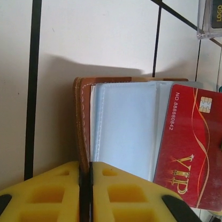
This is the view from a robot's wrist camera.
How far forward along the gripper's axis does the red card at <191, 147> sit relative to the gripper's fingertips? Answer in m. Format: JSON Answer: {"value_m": 0.05}
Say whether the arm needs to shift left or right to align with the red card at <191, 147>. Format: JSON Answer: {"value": "right"}
